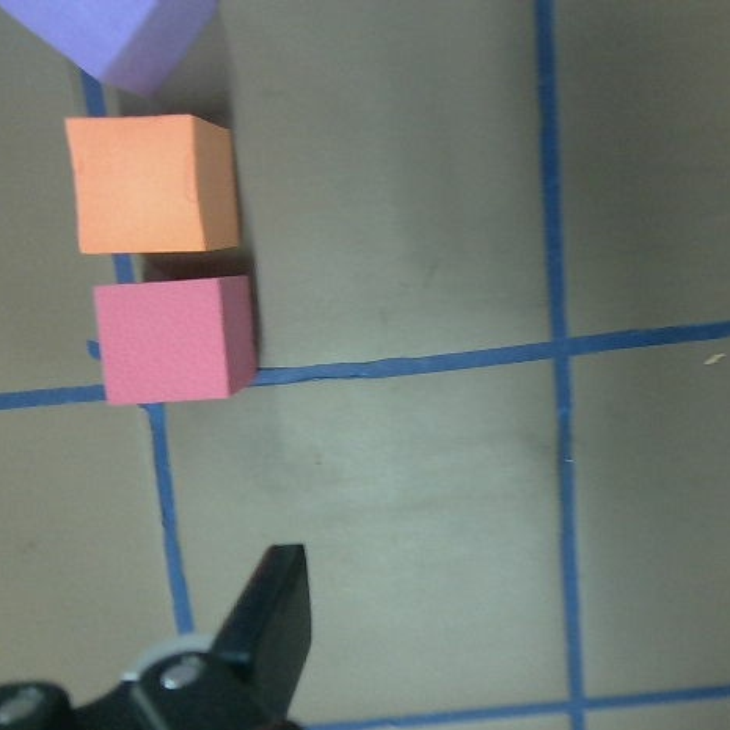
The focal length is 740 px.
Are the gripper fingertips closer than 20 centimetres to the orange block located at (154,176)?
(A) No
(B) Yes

(A) No

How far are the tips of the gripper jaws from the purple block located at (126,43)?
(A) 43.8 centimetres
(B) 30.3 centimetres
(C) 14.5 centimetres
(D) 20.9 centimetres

(B) 30.3 centimetres

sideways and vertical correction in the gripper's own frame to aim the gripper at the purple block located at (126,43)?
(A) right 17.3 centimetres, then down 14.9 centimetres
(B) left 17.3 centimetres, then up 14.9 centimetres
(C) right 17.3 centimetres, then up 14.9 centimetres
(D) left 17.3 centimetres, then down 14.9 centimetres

(B) left 17.3 centimetres, then up 14.9 centimetres

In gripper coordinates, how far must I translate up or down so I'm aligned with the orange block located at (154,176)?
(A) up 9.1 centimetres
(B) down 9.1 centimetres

(A) up 9.1 centimetres

